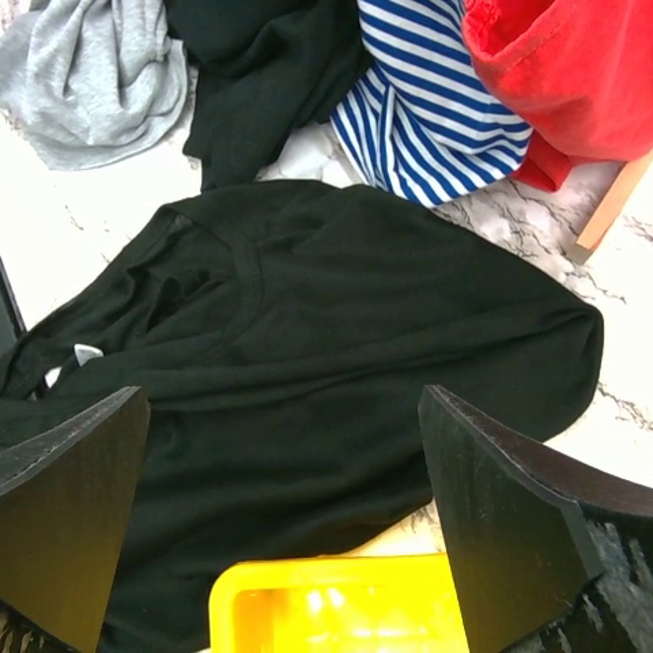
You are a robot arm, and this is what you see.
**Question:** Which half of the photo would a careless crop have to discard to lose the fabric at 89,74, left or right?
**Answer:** left

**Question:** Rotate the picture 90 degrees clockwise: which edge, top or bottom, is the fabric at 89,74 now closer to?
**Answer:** top

